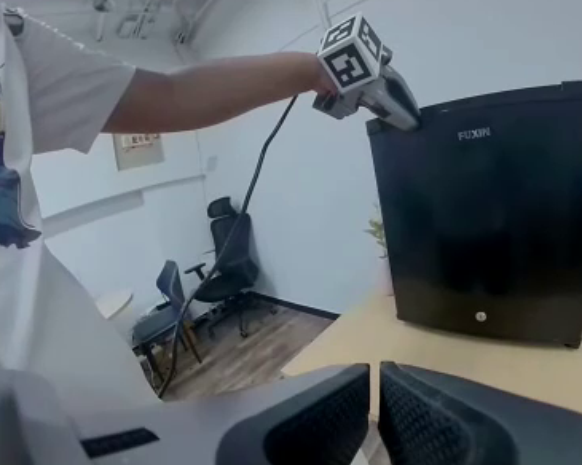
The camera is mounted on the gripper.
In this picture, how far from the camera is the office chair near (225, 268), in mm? approximately 2293 millimetres
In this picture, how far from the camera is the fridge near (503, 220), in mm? approximately 280 millimetres
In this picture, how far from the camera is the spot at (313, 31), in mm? approximately 1278 millimetres
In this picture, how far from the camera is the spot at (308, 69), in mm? approximately 338 millimetres
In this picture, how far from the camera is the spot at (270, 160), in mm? approximately 1850 millimetres
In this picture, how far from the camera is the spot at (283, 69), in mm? approximately 326 millimetres
